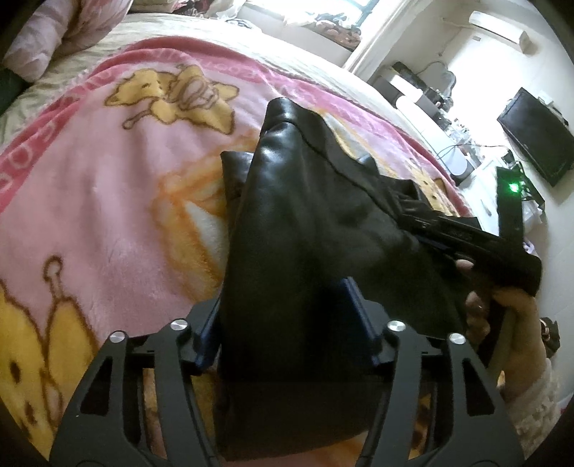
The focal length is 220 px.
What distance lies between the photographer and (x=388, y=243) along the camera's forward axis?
180 mm

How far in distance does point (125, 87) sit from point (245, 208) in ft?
0.973

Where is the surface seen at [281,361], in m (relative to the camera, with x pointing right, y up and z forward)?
(-0.003, -0.062, 0.090)

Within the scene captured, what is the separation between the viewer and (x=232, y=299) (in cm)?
8.8

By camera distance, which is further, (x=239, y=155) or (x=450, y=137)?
(x=450, y=137)

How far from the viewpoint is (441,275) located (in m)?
0.197

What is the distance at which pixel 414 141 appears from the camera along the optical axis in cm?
60.6

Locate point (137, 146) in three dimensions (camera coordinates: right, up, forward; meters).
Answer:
(-0.137, 0.077, 0.160)

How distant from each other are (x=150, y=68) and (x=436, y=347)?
471mm

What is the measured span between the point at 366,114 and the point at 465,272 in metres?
0.515

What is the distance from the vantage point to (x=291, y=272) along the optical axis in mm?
110

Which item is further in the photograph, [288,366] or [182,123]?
[182,123]

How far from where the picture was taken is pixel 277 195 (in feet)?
0.380

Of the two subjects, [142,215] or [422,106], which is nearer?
[142,215]

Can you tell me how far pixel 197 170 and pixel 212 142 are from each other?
0.047 metres

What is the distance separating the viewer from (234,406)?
0.261ft

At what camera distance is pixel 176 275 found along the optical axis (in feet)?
0.403

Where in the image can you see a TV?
(538, 137)
